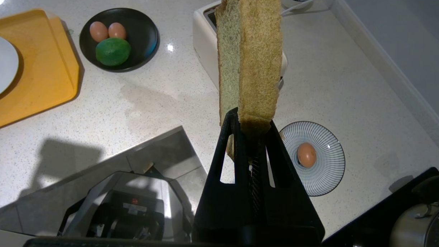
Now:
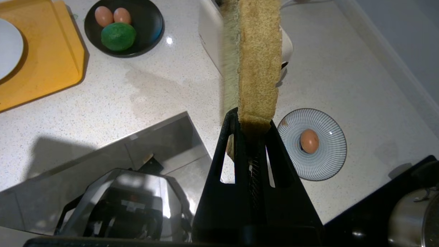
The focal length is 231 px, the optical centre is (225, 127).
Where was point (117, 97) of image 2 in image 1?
[112, 112]
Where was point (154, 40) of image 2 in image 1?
[149, 54]
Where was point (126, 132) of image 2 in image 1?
[121, 148]
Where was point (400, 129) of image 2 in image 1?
[400, 140]
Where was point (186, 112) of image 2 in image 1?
[181, 126]
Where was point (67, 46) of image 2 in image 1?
[63, 61]
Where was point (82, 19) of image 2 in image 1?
[77, 34]
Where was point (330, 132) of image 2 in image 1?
[328, 145]
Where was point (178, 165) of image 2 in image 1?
[178, 174]
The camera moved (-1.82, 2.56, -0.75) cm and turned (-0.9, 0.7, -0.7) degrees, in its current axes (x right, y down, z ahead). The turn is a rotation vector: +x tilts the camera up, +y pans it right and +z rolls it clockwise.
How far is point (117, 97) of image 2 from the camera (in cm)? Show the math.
Match in image 1: (112, 112)
Lens distortion: small
Corrected for the turn = (112, 112) rotated by (0.9, -0.7, 0.7) degrees = (109, 107)
Parallax in y = 107 - 97 = 10 px
Pixels from centre = 107 - 127 = -20 px
Depth = (focal length * move down - pixels from centre * move ahead) / parallax = (231 * 2.56 - (-20) * (-0.75)) / 10 = (591.36 - 15) / 10 = 576.36 / 10 = 57.6 cm
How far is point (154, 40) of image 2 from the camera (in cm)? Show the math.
Match in image 1: (149, 54)
Lens distortion: small
Corrected for the turn = (149, 54) rotated by (0.9, -0.7, 0.7) degrees = (146, 49)
Parallax in y = 49 - 40 = 9 px, too small to triangulate
Estimated depth ~ 61.5 cm
